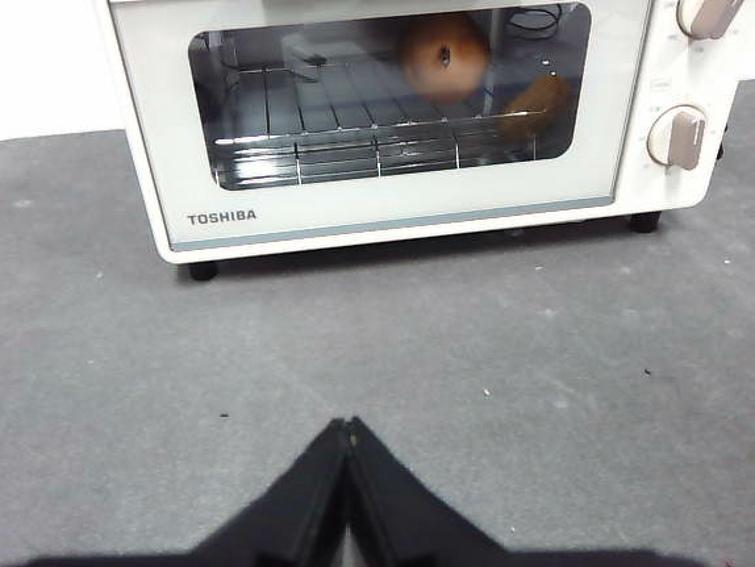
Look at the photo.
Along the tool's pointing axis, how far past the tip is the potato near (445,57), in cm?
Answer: 27 centimeters
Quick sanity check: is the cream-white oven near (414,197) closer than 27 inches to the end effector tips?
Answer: Yes
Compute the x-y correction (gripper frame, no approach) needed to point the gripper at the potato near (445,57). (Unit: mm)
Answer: Right: 56 millimeters, then up: 90 millimeters
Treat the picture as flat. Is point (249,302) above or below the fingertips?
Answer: Above
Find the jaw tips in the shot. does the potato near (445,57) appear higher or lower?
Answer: Higher
